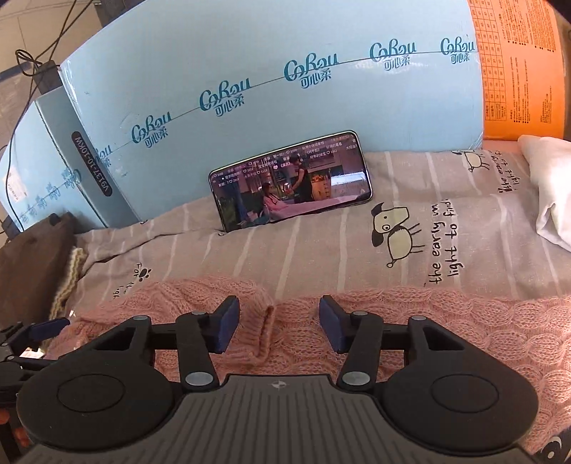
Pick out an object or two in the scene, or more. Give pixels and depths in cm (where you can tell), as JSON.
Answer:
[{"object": "white cloth", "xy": [550, 186]}, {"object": "sleeve cuff", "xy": [262, 332], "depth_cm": 15.5}, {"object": "orange board", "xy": [518, 64]}, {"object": "phone", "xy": [291, 178], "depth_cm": 27.0}]

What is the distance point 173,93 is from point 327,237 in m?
0.207

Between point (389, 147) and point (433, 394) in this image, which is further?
point (389, 147)

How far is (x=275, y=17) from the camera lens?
7.28 inches

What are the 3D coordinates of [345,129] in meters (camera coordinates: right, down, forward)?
(0.072, -0.113, 0.255)

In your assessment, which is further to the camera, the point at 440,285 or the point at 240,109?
the point at 240,109

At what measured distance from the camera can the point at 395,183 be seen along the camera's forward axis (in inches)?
9.89

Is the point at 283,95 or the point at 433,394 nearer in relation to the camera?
the point at 433,394

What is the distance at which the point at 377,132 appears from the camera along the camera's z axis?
256 millimetres

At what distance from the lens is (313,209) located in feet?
0.894

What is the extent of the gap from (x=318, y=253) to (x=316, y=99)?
15.1 cm

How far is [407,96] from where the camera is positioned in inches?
9.04

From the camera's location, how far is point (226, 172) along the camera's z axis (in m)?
0.278

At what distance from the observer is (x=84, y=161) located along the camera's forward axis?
12.29 inches

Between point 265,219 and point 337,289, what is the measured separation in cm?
12.3

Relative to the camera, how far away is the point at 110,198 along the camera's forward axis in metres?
0.362

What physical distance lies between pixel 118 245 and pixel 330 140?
0.286 m

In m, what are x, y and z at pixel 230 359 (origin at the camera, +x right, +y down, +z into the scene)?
(-0.027, 0.073, 0.147)
